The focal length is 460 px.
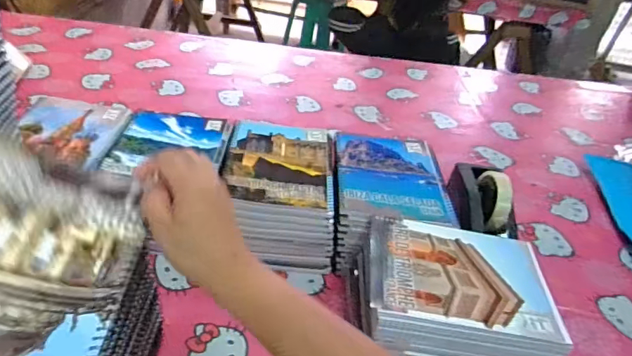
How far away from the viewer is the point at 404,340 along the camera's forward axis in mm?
508

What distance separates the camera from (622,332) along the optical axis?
0.69 meters

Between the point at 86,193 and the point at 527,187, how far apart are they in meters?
0.86

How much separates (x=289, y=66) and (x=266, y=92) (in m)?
0.17

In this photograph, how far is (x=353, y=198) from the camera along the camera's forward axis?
0.62 meters

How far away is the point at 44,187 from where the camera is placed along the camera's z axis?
0.33 m

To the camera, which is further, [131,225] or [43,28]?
[43,28]

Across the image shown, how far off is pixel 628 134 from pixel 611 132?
0.111 ft

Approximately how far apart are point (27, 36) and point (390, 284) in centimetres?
117.7

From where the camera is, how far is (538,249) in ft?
2.59

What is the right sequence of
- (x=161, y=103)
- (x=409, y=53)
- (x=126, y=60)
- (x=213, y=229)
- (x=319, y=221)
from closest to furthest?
(x=213, y=229), (x=319, y=221), (x=161, y=103), (x=126, y=60), (x=409, y=53)

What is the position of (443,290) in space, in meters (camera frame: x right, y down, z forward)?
(0.139, 0.124, 0.530)

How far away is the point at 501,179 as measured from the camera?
0.70 metres

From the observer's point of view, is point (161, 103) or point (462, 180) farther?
point (161, 103)

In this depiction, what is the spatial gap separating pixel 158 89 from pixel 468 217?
71.2cm

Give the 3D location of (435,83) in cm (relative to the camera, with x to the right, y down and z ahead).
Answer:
(31.4, -25.4, 125.9)

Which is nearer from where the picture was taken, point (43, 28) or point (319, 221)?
point (319, 221)

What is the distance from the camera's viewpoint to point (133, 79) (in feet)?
3.44

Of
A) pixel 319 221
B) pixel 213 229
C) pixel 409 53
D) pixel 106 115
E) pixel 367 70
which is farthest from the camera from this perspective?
pixel 409 53

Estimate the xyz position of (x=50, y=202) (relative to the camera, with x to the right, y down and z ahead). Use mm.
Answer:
(-197, 18, 325)

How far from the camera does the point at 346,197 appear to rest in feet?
2.06

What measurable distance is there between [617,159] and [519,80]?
389mm

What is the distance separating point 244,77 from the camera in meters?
1.13
